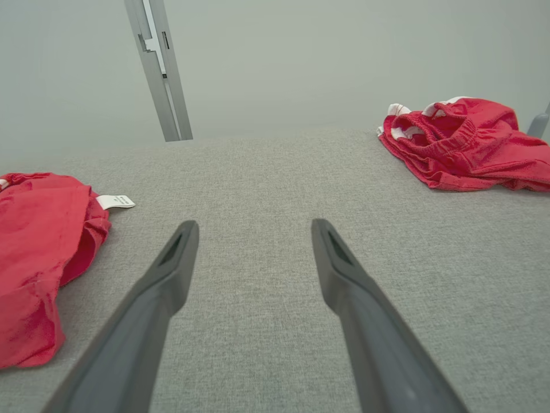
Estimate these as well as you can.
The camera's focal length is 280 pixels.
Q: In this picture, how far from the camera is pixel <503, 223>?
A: I'd say 10.1 inches.
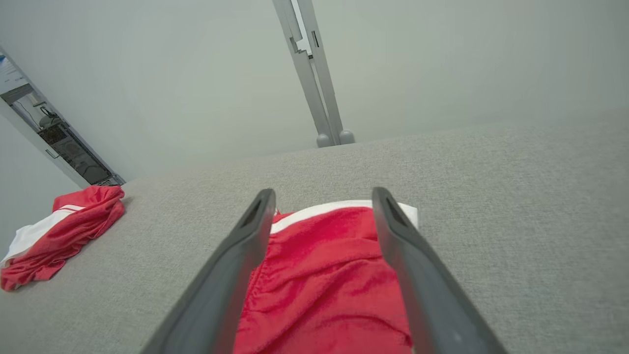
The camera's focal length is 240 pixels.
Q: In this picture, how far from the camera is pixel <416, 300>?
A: I'd say 2.5 inches.
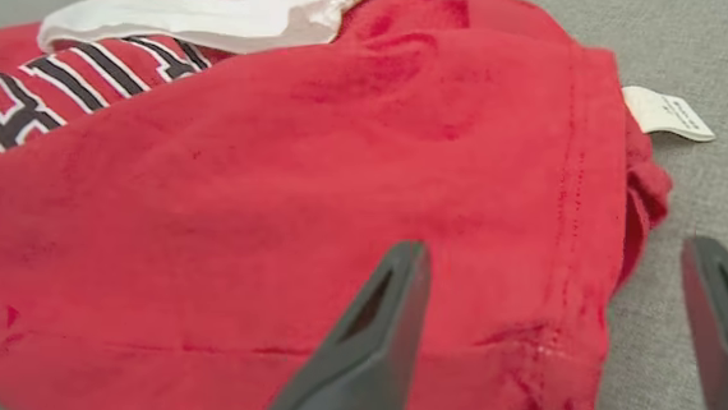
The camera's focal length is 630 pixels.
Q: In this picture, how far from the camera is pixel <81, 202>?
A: I'd say 8.8 inches.
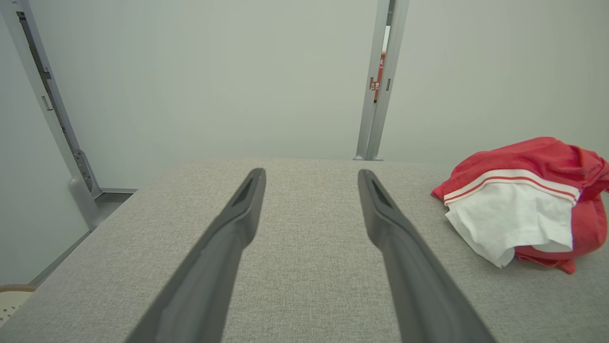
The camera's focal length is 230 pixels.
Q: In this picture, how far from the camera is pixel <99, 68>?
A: I'd say 26.0 inches.
